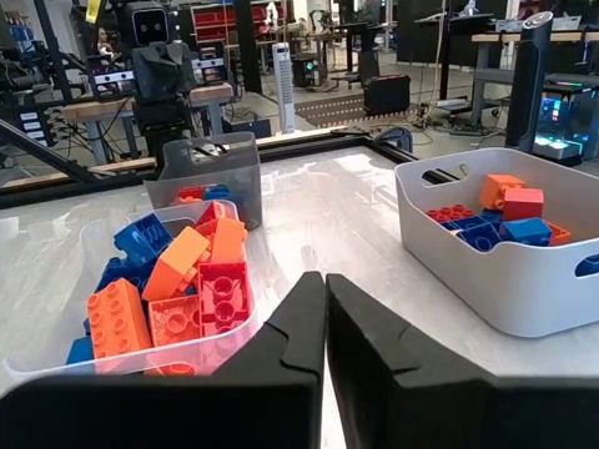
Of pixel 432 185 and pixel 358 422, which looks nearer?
pixel 358 422

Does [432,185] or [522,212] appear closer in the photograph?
[522,212]

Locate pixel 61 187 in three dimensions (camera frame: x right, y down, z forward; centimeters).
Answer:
(-43.4, -6.7, 71.7)

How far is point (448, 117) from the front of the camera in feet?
11.443

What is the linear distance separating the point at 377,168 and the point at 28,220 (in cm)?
54.4

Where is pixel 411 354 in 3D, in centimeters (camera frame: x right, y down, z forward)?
(1.7, 2.0, 6.4)

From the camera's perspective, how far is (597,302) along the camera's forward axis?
0.298m

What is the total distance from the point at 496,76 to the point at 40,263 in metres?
3.284

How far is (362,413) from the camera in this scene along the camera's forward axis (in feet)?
0.237

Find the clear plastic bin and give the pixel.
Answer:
(45, 363)

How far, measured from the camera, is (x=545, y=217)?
0.405 metres

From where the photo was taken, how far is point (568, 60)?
299.1 cm

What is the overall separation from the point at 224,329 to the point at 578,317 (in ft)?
0.840

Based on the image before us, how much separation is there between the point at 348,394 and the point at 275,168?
62.8 centimetres

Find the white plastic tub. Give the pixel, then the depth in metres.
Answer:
[530,293], 0.288 metres

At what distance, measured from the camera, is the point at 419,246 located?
392 millimetres

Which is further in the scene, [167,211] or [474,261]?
[167,211]

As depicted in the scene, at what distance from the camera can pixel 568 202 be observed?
14.93 inches

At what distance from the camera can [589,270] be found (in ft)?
0.982
